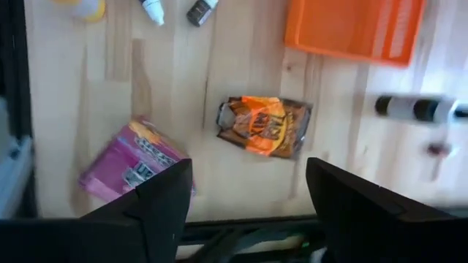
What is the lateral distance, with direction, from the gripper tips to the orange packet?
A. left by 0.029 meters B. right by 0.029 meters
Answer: B
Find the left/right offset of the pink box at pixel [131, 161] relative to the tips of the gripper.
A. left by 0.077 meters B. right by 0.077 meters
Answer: A
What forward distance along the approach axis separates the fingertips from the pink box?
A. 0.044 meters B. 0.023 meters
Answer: A
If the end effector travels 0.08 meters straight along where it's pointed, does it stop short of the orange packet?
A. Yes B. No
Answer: A
